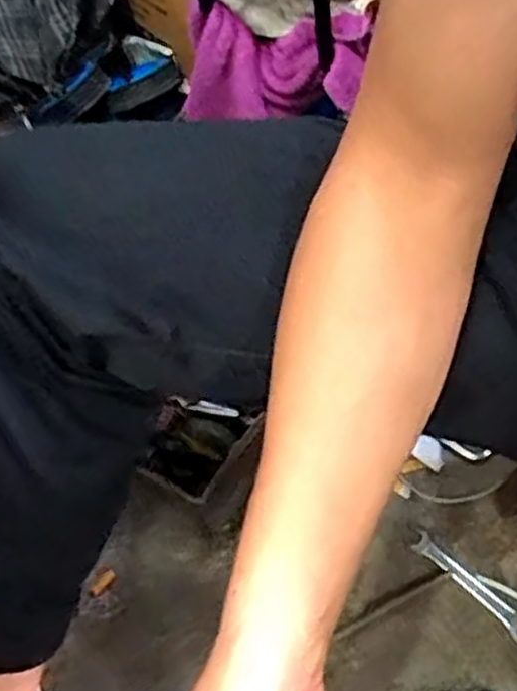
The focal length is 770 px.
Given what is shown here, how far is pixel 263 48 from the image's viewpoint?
659 millimetres

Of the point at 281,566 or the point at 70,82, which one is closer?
the point at 281,566

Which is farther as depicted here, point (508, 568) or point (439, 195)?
point (508, 568)

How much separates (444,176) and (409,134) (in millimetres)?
28

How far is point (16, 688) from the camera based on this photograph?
21.60 inches

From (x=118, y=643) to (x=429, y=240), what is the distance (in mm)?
532

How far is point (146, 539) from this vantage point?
0.736 m

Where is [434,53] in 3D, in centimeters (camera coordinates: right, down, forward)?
(7.0, -11.7, 29.6)

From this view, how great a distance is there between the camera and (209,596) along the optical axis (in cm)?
75.5

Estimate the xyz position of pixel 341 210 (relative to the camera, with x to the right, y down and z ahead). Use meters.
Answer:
(0.039, -0.064, 0.356)

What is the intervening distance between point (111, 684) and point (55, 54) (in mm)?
727

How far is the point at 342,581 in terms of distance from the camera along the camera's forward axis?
1.164 ft

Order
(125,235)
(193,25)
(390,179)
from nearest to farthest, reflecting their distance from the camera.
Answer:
(390,179), (125,235), (193,25)

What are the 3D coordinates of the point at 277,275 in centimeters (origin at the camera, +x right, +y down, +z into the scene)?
(1.0, -3.8, 41.2)

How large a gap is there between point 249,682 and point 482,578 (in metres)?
0.458

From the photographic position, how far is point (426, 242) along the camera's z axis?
13.77 inches

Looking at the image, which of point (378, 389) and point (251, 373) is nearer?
point (378, 389)

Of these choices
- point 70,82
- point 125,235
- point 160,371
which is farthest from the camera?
point 70,82

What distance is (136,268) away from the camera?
1.287 feet

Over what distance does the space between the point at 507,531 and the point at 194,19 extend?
0.567 meters

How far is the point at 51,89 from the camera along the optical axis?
3.291ft

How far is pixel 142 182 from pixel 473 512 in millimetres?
514

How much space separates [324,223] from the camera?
0.359 m
